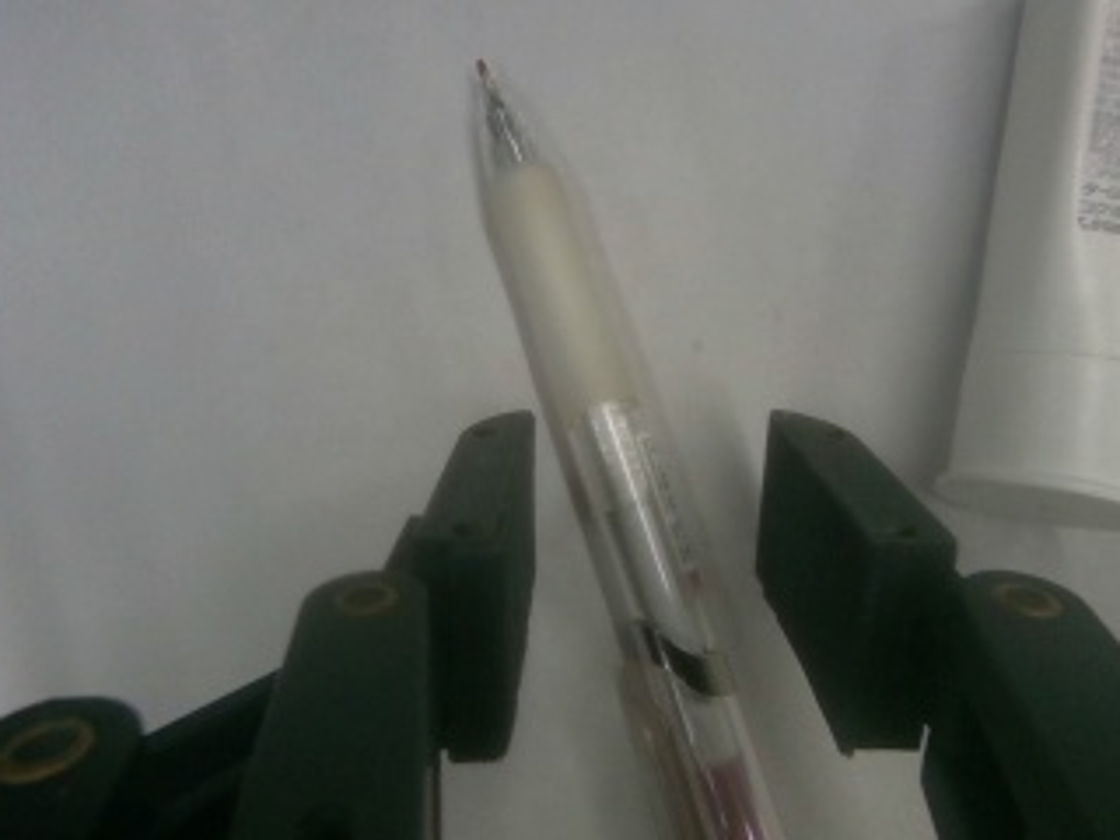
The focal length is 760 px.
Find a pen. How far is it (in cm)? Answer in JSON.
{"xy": [691, 740], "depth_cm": 10.4}
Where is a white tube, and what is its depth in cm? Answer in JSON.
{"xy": [1069, 358], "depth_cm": 9.5}
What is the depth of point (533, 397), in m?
0.12
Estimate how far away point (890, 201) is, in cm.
12.1
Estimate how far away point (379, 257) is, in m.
0.12
